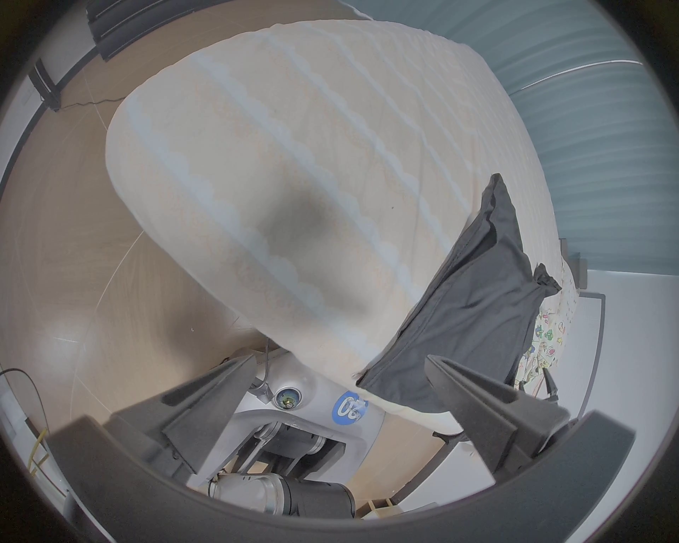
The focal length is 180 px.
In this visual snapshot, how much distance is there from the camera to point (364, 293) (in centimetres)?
15.6

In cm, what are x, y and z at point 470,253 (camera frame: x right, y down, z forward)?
(17.0, -2.3, 20.4)

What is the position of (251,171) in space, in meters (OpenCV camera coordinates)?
(-0.063, -0.072, 0.115)

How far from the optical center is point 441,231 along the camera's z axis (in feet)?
0.633

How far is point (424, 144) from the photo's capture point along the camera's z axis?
182 millimetres

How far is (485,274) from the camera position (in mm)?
225

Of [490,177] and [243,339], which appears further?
[243,339]

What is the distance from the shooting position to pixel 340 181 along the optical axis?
0.469ft

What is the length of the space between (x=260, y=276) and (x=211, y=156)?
9.6 centimetres

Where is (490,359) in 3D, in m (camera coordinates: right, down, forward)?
(0.287, 0.166, 0.263)

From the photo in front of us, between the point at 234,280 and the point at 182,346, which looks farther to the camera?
the point at 182,346

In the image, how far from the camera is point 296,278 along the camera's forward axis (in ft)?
0.438

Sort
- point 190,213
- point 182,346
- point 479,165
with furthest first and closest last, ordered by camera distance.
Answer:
point 182,346 → point 479,165 → point 190,213

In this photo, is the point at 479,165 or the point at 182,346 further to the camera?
the point at 182,346

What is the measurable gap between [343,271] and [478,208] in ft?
0.769

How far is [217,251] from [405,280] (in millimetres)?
164

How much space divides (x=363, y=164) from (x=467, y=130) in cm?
25.4

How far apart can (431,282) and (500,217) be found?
0.674ft

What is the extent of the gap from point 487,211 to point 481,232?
49 millimetres

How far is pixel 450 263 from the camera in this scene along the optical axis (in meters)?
0.195

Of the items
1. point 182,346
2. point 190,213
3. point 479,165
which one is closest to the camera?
point 190,213

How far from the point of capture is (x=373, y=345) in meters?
0.164

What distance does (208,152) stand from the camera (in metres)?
0.101
